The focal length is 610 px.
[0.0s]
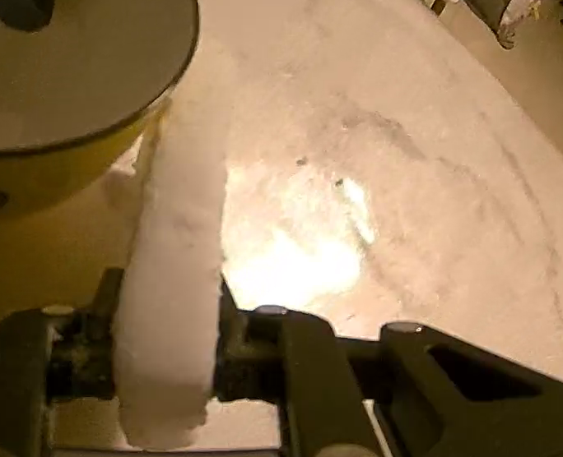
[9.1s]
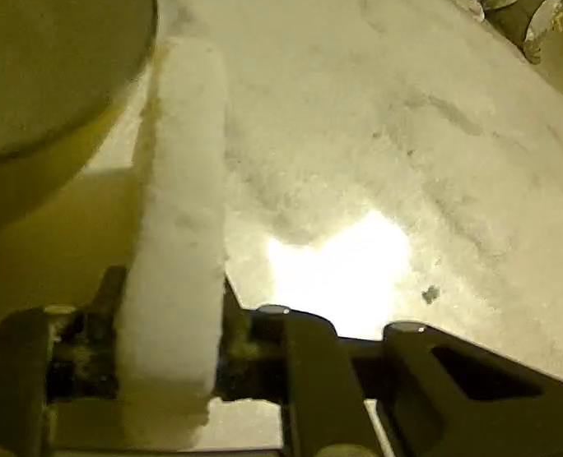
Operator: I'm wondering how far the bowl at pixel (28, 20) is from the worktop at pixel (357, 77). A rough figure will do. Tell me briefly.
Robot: Straight line: 21 cm.
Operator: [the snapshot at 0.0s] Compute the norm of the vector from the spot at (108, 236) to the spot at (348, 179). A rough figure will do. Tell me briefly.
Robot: approx 13 cm
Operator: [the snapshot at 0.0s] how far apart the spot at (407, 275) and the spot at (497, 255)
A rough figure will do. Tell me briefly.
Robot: It comes to 9 cm.
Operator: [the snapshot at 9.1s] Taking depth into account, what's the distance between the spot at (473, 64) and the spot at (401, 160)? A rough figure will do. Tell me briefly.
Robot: Estimated: 16 cm.
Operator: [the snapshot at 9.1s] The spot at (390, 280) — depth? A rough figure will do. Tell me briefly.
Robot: It's 25 cm away.
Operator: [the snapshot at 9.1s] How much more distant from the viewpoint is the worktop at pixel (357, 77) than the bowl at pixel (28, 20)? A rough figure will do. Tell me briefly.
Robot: 18 cm more distance.
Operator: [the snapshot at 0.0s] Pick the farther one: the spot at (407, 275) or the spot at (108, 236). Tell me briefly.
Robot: The spot at (407, 275), it's more distant.
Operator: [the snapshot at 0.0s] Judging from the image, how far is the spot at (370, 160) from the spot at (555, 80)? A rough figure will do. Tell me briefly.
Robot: Estimated: 328 cm.
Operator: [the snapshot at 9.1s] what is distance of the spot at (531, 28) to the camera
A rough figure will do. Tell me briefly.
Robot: 273 cm from the camera.
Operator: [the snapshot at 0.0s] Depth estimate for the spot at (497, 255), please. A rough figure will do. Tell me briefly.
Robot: The camera is 34 cm from the spot at (497, 255).
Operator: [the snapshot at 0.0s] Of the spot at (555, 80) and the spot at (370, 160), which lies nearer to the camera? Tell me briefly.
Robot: The spot at (370, 160).
